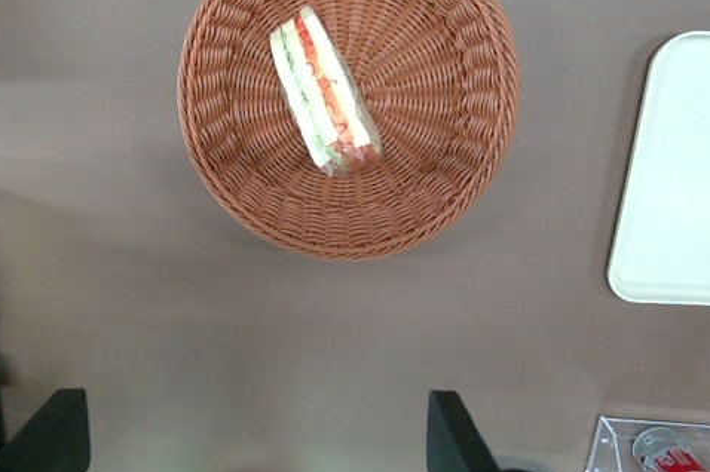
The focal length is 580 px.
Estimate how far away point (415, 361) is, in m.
0.637
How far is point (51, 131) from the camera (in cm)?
58.2
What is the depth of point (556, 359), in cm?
62.6
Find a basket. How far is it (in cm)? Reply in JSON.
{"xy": [450, 169], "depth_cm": 53.7}
